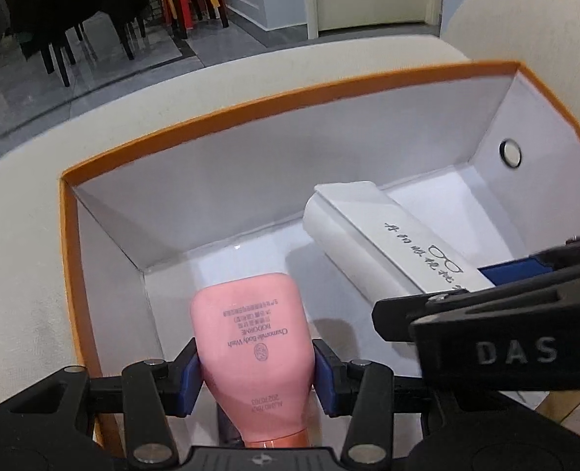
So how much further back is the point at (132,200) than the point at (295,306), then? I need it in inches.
2.4 in.
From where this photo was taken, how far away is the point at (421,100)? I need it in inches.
8.1 in.
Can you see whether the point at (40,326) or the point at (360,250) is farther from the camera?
The point at (40,326).
